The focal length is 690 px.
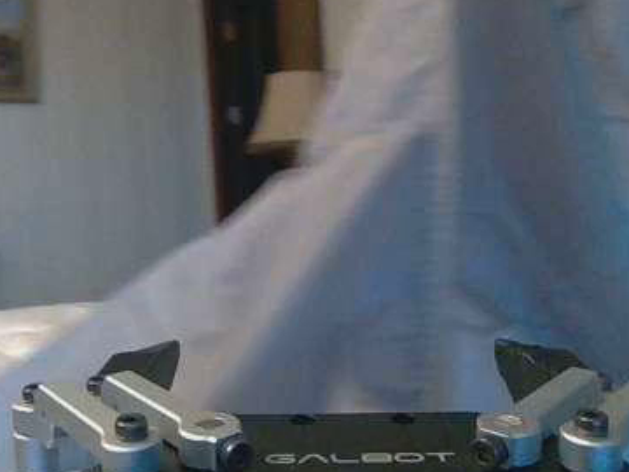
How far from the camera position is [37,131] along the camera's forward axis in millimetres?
3517

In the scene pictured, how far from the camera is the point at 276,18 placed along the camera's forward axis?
3386 millimetres

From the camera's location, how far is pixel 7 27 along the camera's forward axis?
3.41 meters

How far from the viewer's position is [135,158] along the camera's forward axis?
3.82 meters

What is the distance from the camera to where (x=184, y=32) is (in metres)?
3.98

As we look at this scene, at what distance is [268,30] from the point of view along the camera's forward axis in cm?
368.4

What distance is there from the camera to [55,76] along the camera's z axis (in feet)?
11.66

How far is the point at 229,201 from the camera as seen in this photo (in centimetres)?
400.0
